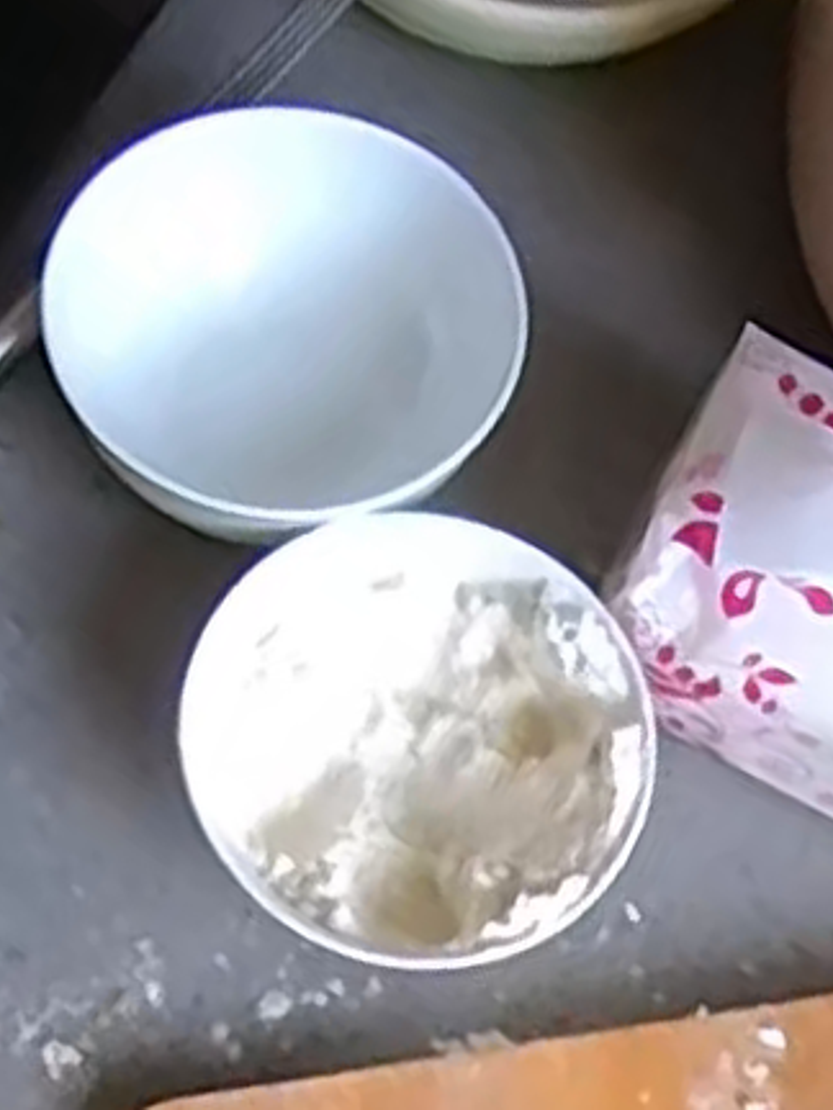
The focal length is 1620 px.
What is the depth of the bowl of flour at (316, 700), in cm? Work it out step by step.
Opposite edges: (177, 742), (657, 742)
Physical size ≈ 12.4 cm
Size in the image = 657 - 177 = 480 px
Depth = focal length · physical size / size in the image = 1620 · 12.4 / 480 = 41.9 cm
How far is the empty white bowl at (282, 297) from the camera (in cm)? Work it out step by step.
Opposite edges: (38, 322), (529, 322)
Physical size ≈ 14.0 cm
Size in the image = 529 - 38 = 491 px
Depth = focal length · physical size / size in the image = 1620 · 14.0 / 491 = 46.2 cm
